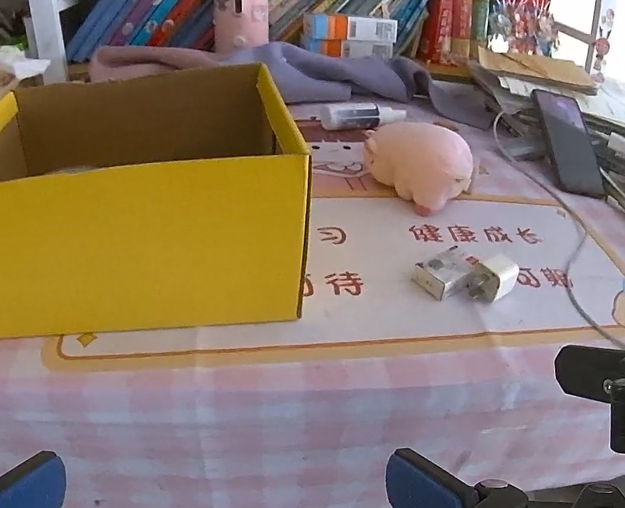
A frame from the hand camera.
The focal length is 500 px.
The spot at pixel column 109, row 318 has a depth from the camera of 11.5 in.
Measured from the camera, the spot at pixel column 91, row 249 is 10.2 in away.
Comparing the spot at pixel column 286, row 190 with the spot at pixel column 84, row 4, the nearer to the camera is the spot at pixel column 286, row 190.
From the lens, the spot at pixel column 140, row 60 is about 25.3 in away.
